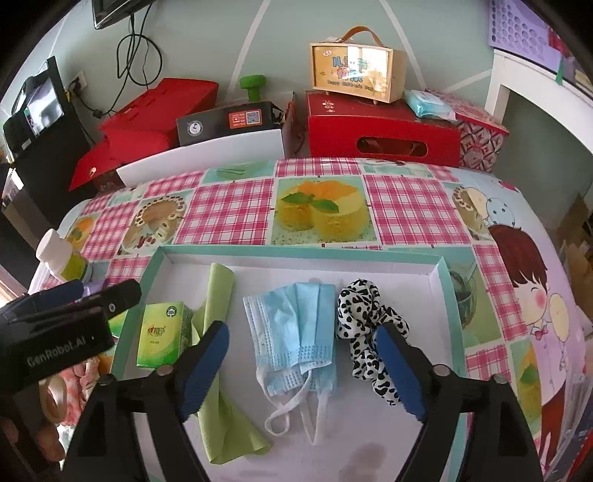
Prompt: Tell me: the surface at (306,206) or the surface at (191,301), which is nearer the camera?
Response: The surface at (191,301)

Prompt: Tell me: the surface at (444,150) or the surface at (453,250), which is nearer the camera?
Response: The surface at (453,250)

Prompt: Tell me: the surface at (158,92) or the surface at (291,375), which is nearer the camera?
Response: The surface at (291,375)

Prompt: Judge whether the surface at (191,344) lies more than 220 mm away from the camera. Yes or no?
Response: No

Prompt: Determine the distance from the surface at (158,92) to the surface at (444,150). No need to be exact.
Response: 696 mm

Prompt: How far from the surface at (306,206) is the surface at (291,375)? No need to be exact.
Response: 187 mm

